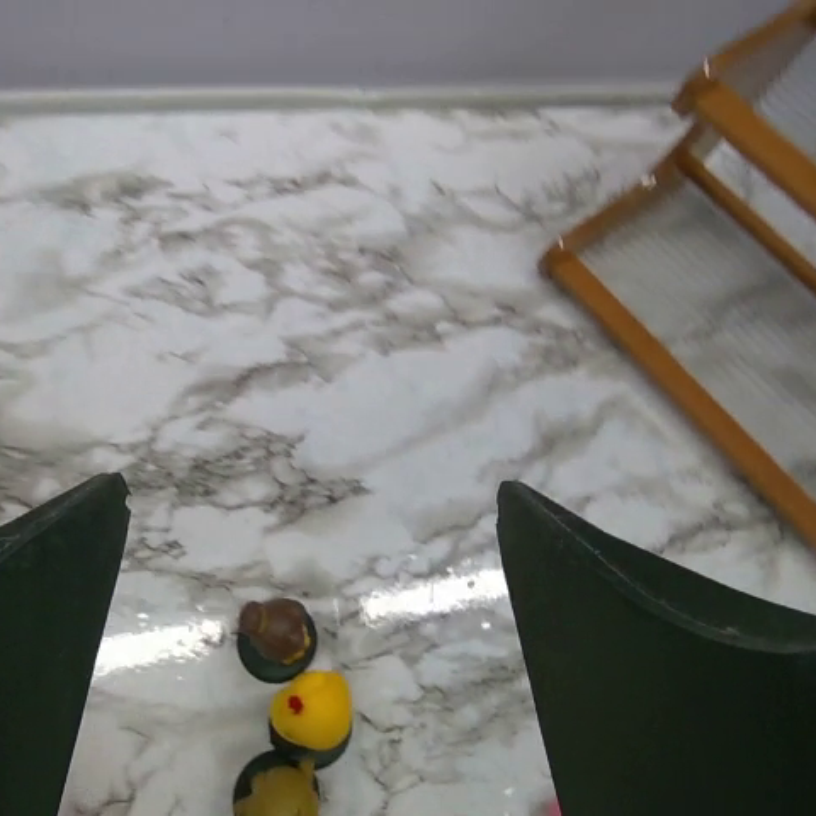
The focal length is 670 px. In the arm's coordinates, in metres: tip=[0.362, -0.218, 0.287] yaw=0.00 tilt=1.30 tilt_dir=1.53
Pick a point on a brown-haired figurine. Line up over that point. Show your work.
Brown-haired figurine: pixel (276, 629)
Going straight down, the gripper lands at: (271, 622)
Offset right in the picture: about 0.003 m
Offset up in the picture: about -0.003 m
Picture right, in the arm's axes = (cos(yaw), sin(yaw)) = (cos(0.00), sin(0.00)) = (1.000, 0.000)
Picture up, in the arm's axes = (-sin(yaw), cos(yaw)) = (0.000, 1.000)
Move = offset right * picture right + offset up * picture up = 0.003 * (1.000, 0.000) + (-0.003) * (0.000, 1.000) = (0.003, -0.003) m
Goal = tip + move = (0.362, -0.218) + (0.003, -0.003) = (0.365, -0.221) m
Distance to move = sqrt(0.003^2 + (-0.003)^2) = 0.004 m
Lined up to begin with (within 0.02 m)? 0.004 < 0.02, so yes
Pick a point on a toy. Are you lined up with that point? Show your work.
Toy: pixel (310, 709)
Going straight down, the gripper lands at: (271, 622)
Offset right in the picture: about 0.020 m
Offset up in the picture: about -0.041 m
Picture right, in the arm's axes = (cos(yaw), sin(yaw)) = (cos(0.00), sin(0.00)) = (1.000, 0.000)
Picture up, in the arm's axes = (-sin(yaw), cos(yaw)) = (0.000, 1.000)
Move = offset right * picture right + offset up * picture up = 0.020 * (1.000, 0.000) + (-0.041) * (0.000, 1.000) = (0.020, -0.041) m
Goal = tip + move = (0.362, -0.218) + (0.020, -0.041) = (0.382, -0.259) m
Distance to move = sqrt(0.020^2 + (-0.041)^2) = 0.046 m
Lined up (within 0.02 m)? 0.046 >= 0.02, so no
